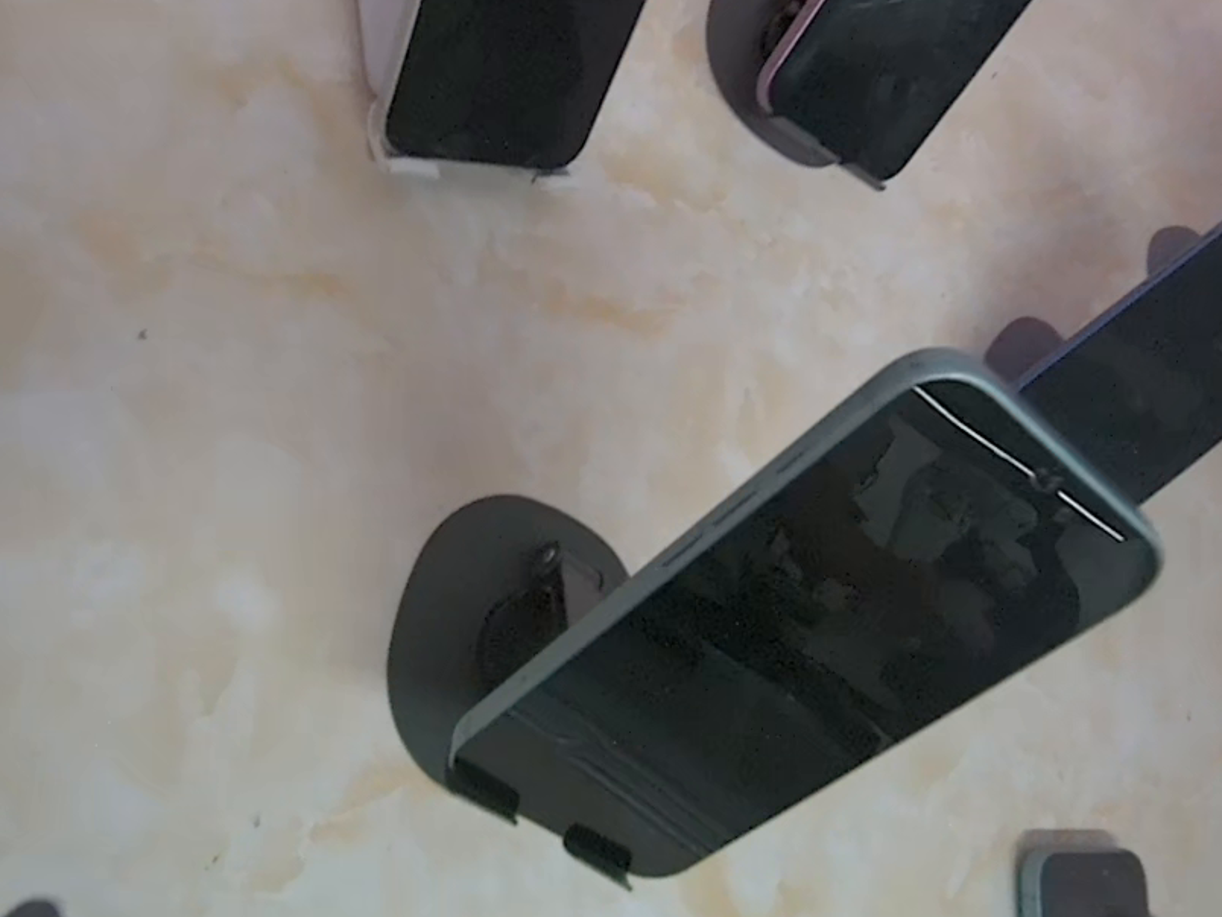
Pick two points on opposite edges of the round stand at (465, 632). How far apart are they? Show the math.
Physical size ≈ 7.5 cm
Edges: (393, 720), (562, 515)
Apparent size = √((562 - 393)² + (720 - 515)²) = 266 px
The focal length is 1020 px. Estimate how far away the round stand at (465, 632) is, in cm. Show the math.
Distance from the camera = focal length × physical size / apparent size = 1020 × 7.5 / 266 = 28.8 cm
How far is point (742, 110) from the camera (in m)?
0.401
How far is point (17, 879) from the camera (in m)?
0.226
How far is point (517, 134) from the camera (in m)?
0.312
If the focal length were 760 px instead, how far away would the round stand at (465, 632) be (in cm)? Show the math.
Distance from the camera = focal length × physical size / apparent size = 760 × 7.5 / 266 = 21.4 cm
